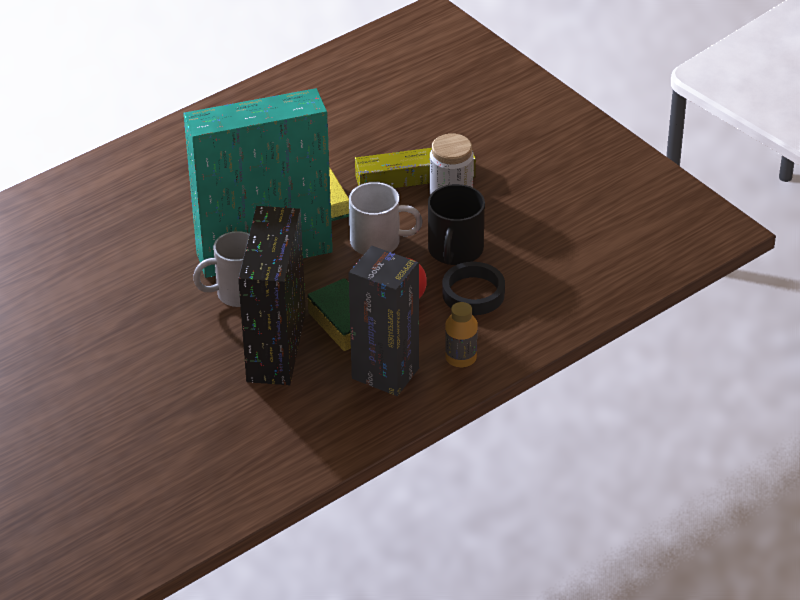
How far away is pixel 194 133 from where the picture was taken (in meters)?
3.195

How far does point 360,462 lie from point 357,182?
617mm

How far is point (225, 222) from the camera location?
331.5 cm

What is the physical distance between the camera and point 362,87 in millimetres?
3732

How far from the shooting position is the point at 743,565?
3.818m

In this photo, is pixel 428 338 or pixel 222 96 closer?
pixel 428 338

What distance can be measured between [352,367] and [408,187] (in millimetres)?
448

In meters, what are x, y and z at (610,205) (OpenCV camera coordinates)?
(0.336, -0.151, 3.498)

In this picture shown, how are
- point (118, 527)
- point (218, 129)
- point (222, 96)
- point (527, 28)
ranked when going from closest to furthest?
point (118, 527) → point (218, 129) → point (222, 96) → point (527, 28)

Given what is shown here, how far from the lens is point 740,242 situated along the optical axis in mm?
3430

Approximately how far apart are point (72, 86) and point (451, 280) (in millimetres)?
1755

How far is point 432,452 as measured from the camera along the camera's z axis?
158.35 inches

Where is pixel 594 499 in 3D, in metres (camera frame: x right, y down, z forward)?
(0.349, 0.358, 3.934)

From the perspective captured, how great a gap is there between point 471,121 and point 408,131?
0.109 m

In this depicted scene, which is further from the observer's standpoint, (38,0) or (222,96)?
(38,0)

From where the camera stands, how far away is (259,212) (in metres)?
3.174

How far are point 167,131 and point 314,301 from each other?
0.530 meters

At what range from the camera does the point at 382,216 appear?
335.9cm

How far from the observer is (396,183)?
11.573 ft

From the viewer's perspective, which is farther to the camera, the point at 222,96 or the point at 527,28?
the point at 527,28

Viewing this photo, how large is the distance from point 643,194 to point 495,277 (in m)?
0.328

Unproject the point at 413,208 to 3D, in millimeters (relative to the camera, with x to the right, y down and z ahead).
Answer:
(21, -141, 3383)

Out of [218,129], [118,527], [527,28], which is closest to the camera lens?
[118,527]
